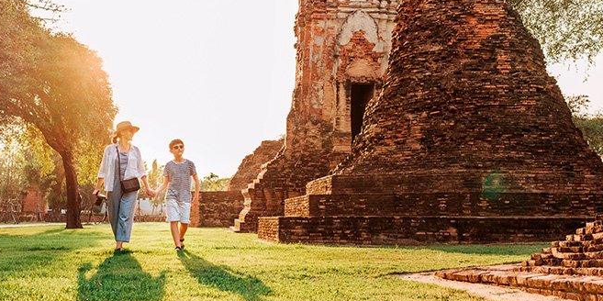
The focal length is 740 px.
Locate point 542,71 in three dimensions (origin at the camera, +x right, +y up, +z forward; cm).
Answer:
(479, 158, 1453)

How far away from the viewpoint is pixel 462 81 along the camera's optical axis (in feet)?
46.4

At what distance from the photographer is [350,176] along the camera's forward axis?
530 inches

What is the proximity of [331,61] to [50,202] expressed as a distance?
35227 millimetres

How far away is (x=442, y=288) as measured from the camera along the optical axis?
17.3ft

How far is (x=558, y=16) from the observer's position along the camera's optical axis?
17107 millimetres

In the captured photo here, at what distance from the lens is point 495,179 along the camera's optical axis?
12639 mm

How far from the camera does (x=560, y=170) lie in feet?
42.8

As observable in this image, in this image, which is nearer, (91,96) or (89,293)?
(89,293)

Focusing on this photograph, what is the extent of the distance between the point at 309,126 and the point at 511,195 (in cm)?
1113

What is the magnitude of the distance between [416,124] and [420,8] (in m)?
2.59

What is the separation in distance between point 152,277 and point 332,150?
17083 mm

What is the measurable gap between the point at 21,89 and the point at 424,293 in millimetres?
15751

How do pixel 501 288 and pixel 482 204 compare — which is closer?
pixel 501 288

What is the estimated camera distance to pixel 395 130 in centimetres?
1424

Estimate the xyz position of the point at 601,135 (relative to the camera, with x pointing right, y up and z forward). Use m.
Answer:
(16.34, 0.82, 39.83)

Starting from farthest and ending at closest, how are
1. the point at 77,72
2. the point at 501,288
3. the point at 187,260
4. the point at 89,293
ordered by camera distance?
1. the point at 77,72
2. the point at 187,260
3. the point at 501,288
4. the point at 89,293

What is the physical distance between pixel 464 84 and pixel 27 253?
8833mm

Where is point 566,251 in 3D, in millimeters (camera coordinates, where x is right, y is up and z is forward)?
(2119, -810, 5865)

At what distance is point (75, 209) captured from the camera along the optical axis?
70.4ft

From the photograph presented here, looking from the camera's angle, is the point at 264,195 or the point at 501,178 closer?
the point at 501,178

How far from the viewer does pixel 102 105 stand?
21.5m

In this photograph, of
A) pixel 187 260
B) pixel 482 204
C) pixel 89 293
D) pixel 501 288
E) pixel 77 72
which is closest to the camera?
pixel 89 293
